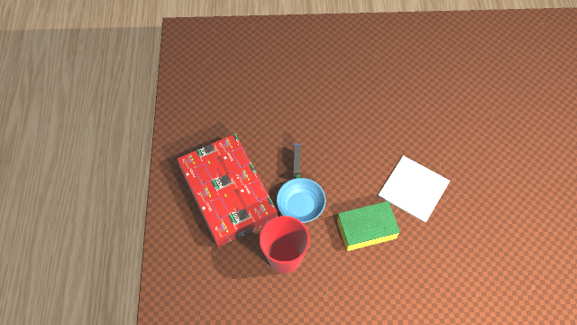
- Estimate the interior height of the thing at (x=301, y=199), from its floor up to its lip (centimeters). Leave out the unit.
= 2.0
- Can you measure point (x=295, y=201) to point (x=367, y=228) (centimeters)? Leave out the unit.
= 14.2
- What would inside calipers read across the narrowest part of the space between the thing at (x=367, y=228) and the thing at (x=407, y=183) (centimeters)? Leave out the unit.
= 1.4
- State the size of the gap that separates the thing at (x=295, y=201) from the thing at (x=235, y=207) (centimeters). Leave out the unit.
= 0.6
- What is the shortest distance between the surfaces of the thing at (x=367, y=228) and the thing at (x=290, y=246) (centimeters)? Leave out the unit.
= 7.4
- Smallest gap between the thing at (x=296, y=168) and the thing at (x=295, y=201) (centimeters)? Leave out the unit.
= 0.6
